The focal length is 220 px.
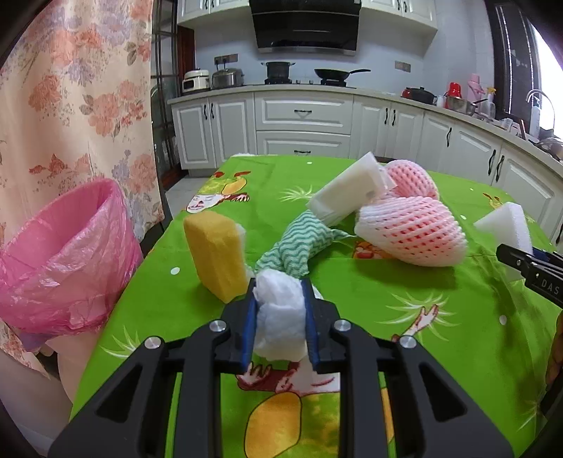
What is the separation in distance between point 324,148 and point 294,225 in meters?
1.561

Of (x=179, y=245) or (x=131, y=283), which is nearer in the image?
(x=131, y=283)

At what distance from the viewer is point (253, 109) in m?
1.472

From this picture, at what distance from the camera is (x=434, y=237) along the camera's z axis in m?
0.159

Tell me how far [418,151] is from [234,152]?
1.531 metres

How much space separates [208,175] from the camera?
190.5 cm

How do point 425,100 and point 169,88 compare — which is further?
point 169,88

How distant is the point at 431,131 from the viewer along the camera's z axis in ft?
3.850

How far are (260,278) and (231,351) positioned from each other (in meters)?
0.043

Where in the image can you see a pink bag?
(66, 254)

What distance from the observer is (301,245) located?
7.10 inches

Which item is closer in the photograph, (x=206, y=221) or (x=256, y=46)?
(x=206, y=221)

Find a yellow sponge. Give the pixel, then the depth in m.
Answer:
(216,254), 0.141 m

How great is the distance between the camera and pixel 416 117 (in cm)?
126.7

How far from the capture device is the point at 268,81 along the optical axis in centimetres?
150.3

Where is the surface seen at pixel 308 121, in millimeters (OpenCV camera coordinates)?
(213, -828, 1477)

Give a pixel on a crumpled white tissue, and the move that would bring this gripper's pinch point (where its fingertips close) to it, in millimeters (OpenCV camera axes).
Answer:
(280, 310), offset (0, 1, -35)

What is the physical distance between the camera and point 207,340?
0.222 feet

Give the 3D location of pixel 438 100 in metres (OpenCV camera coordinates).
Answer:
(1.217, -1.007, 1.102)

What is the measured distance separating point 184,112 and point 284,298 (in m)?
1.955
